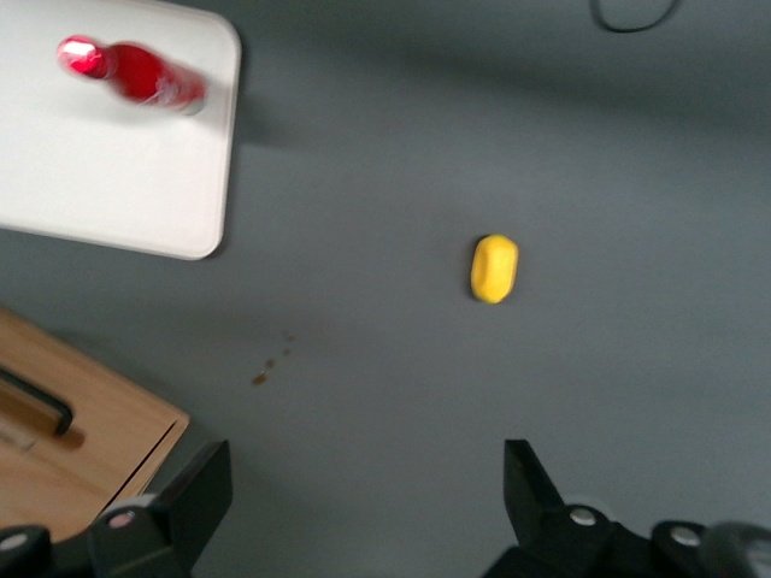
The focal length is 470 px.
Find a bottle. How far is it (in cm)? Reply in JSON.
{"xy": [146, 78], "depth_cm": 39.5}
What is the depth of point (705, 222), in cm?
57.4
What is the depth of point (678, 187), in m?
0.561
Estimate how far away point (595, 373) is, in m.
0.625
